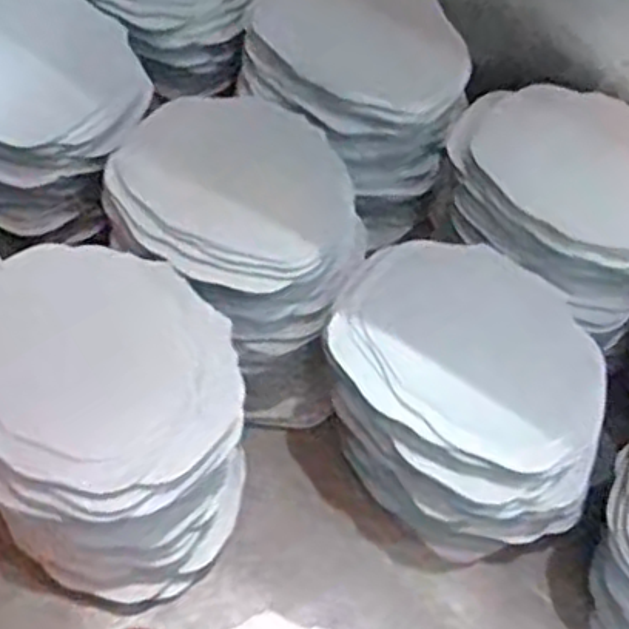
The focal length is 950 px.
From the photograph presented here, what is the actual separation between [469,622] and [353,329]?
0.696 feet

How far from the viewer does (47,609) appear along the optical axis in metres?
0.611

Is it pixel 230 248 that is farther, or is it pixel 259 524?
pixel 259 524

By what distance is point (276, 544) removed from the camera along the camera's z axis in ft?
2.185

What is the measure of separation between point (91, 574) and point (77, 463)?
0.107 metres

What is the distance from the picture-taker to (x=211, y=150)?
2.051ft

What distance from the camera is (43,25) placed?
62.6 cm

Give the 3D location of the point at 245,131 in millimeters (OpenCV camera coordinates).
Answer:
(-46, -124, 633)

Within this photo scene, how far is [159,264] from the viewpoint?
0.572 meters

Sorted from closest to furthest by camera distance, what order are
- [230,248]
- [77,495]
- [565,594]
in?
[77,495], [230,248], [565,594]

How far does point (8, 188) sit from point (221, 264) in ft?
0.544

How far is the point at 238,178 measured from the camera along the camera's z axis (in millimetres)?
616

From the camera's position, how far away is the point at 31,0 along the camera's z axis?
2.085ft

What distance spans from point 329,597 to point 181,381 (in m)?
0.208

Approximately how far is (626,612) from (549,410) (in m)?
0.144

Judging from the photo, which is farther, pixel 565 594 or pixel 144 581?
pixel 565 594

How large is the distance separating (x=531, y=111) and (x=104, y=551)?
416 mm

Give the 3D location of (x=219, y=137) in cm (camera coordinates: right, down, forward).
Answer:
(-6.4, -11.9, 63.0)

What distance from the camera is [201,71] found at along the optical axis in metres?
0.718

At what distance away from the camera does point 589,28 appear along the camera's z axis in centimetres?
65.4

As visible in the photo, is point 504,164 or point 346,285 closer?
point 346,285

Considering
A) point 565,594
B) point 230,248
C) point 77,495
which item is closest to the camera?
point 77,495

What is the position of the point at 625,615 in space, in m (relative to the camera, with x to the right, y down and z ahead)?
(0.192, 0.186, 0.607)
